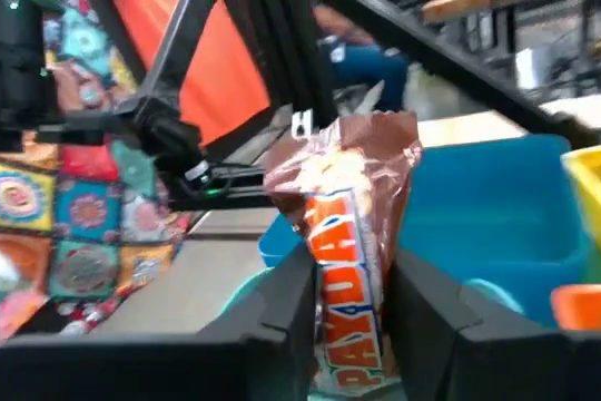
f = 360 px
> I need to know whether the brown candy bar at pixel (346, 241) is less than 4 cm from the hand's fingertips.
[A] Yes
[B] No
[A]
